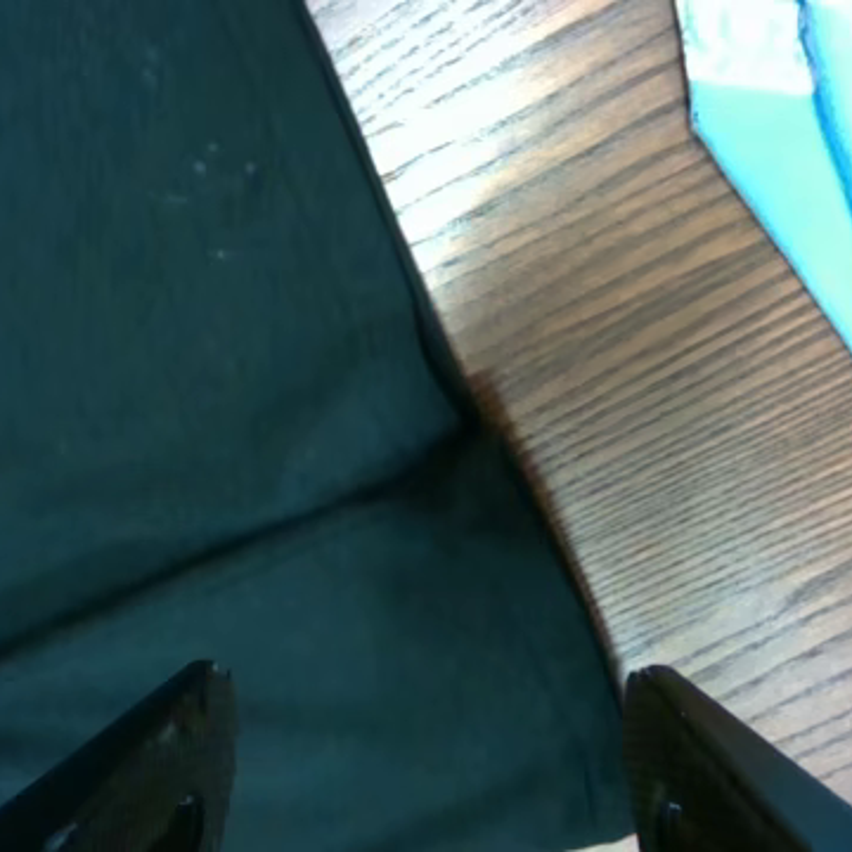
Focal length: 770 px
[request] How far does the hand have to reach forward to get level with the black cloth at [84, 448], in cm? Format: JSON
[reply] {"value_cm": 13.0}
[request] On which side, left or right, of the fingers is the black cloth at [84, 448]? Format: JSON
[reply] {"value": "left"}
